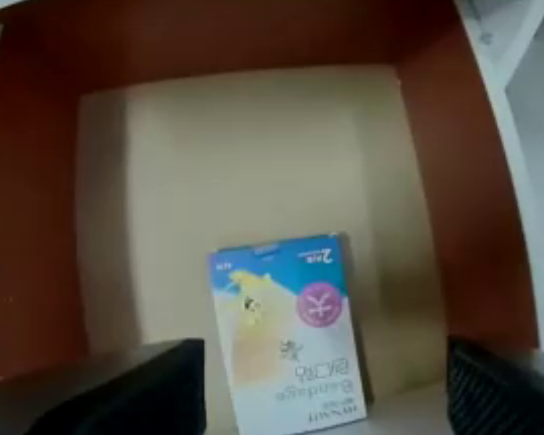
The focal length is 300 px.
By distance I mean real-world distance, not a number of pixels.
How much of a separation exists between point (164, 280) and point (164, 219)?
0.05 m

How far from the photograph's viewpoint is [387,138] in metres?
0.25

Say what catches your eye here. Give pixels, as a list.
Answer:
- open desk drawer (13, 207)

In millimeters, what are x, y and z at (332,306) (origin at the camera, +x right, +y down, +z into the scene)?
(42, 65, 216)

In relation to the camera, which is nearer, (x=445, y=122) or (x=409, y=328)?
(x=445, y=122)

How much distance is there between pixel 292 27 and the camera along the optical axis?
207mm

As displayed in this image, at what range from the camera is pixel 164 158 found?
26.2 centimetres

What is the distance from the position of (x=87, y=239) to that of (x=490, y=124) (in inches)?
12.53

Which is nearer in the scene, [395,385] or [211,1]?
[211,1]

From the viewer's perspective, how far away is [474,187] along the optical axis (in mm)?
172

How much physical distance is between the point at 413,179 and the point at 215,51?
0.662 feet

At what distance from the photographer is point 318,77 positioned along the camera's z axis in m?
0.26

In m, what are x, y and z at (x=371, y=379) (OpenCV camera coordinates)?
(0.078, 0.137, 0.233)

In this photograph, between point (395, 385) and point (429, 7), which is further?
point (395, 385)

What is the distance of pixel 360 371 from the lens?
0.767ft

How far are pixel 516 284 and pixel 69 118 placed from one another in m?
0.37

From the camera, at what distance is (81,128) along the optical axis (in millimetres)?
266

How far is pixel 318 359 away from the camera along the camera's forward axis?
0.21m
